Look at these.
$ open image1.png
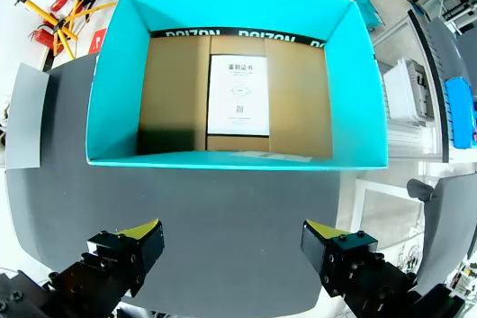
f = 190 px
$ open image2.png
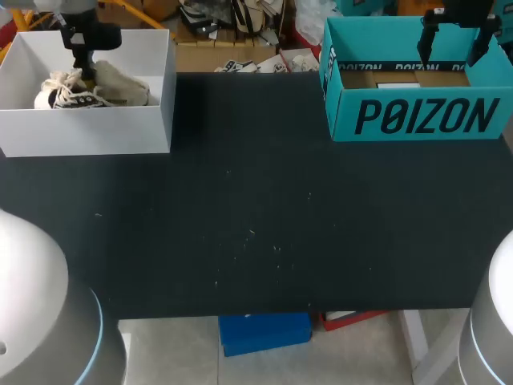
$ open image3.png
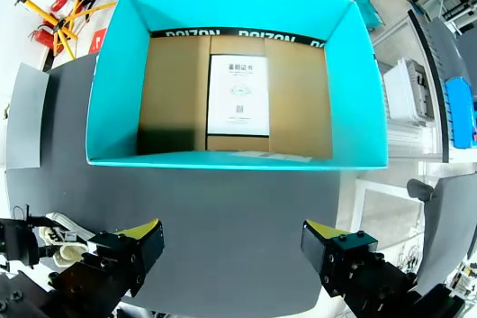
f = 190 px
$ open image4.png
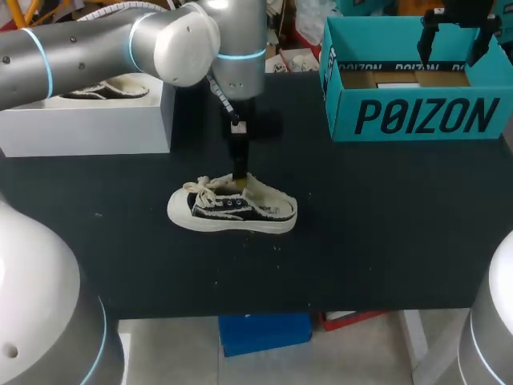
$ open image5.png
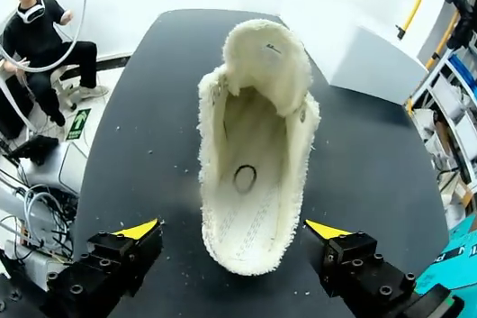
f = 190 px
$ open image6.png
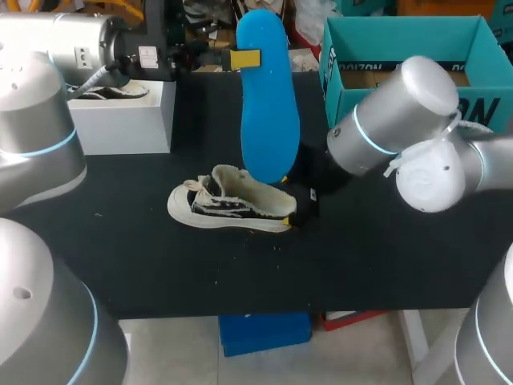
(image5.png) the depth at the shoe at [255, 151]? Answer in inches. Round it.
Roughly 8 in from the viewpoint.
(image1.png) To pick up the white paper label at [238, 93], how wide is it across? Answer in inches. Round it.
Somewhere near 4 in.
